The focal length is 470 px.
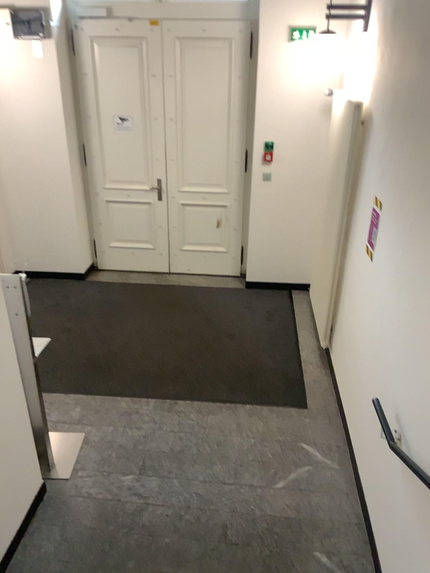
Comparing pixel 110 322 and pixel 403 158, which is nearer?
pixel 403 158

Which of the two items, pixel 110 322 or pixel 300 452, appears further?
pixel 110 322

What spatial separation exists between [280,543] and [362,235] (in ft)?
6.62

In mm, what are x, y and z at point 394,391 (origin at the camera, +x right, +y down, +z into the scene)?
(887, 549, 2336)

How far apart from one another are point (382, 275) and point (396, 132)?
2.58ft

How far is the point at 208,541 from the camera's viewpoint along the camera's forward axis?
2646 millimetres

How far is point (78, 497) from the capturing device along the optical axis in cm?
289

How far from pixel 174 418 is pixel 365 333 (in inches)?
60.2

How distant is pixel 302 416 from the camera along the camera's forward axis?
3.59 metres

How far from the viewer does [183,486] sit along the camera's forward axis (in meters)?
2.98

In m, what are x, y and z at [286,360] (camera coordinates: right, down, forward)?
(0.65, 0.71, 4.22)

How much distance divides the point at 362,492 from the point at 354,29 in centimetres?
312

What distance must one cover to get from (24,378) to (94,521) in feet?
3.23

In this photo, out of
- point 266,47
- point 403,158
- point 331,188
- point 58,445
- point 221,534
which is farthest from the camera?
point 266,47

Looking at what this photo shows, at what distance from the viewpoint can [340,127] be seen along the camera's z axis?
12.9ft

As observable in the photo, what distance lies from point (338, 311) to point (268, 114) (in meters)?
2.07

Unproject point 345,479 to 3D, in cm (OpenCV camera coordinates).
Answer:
(84, 128, 305)

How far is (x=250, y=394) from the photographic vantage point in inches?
150

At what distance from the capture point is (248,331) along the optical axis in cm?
467

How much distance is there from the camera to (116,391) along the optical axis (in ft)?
12.5

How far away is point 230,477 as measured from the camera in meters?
3.06

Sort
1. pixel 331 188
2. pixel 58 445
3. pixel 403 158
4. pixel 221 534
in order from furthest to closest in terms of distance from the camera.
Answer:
pixel 331 188, pixel 58 445, pixel 221 534, pixel 403 158
